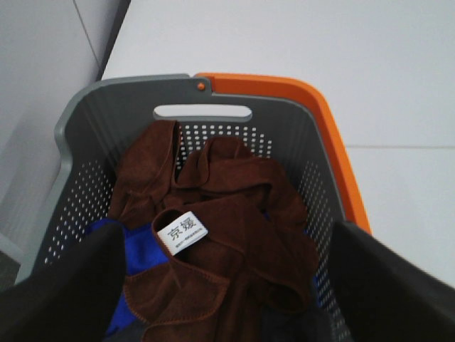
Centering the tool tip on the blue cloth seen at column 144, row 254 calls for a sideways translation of 7.9 centimeters to the left.
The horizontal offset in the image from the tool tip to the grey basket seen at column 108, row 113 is 12.7 centimeters to the left.
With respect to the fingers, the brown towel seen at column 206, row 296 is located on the left.
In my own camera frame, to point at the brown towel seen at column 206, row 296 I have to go down.
